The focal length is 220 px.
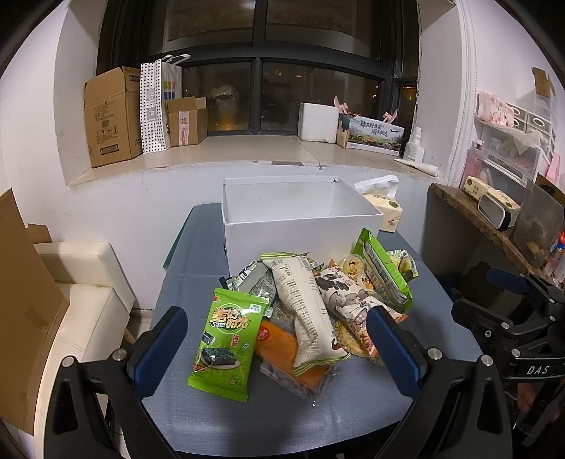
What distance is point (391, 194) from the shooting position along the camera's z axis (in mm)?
525

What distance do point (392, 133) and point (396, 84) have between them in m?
0.379

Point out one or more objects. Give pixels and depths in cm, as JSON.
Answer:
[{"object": "long white packet", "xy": [304, 306], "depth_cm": 26.1}, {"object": "green seaweed packet", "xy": [226, 339], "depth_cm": 25.9}, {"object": "orange packet", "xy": [283, 349], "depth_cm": 26.9}]

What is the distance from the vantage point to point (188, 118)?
28.57 inches

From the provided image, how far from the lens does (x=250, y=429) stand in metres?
0.185

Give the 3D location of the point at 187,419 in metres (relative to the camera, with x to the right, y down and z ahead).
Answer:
(-0.112, 0.214, 0.184)

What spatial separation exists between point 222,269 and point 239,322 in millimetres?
153

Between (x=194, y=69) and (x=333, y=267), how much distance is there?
1.138 metres

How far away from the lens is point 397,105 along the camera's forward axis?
89.4cm

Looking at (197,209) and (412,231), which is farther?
(412,231)

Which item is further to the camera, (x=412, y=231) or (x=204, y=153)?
(x=412, y=231)

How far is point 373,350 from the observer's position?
23.9cm

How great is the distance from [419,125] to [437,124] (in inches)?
4.68

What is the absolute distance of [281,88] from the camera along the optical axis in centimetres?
89.6

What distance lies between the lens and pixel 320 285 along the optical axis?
1.062 feet

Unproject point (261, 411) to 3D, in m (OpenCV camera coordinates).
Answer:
(-0.021, 0.202, 0.207)

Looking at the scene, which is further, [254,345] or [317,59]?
[317,59]

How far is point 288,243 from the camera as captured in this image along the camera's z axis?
14.01 inches
